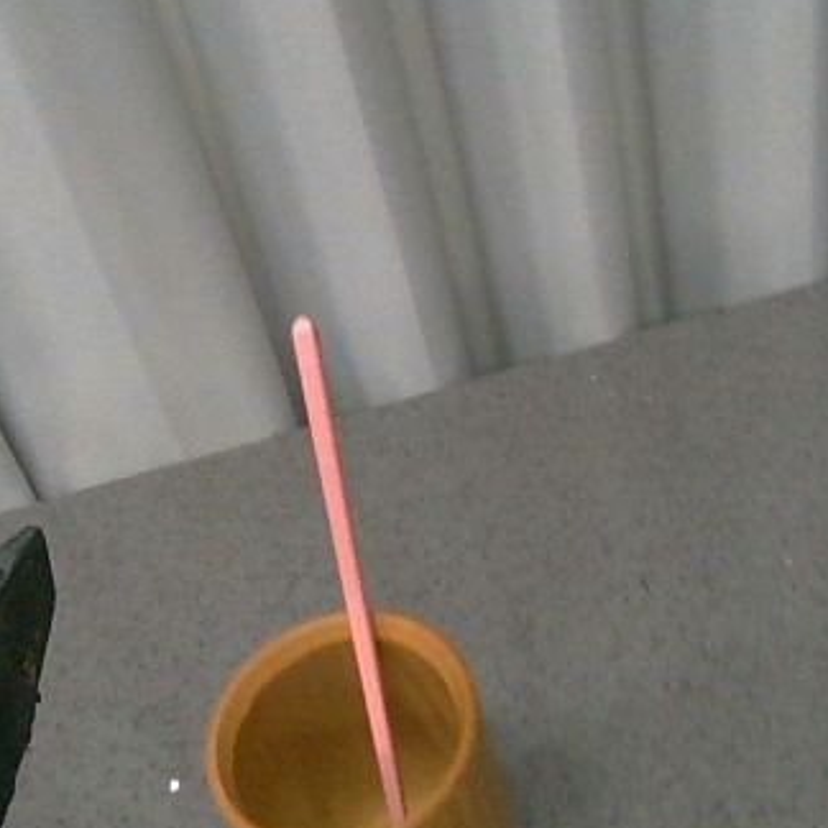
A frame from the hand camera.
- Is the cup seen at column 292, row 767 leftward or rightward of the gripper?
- Left.
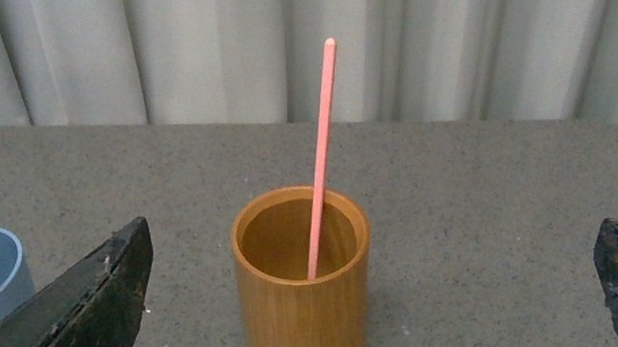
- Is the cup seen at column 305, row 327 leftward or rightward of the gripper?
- Left.
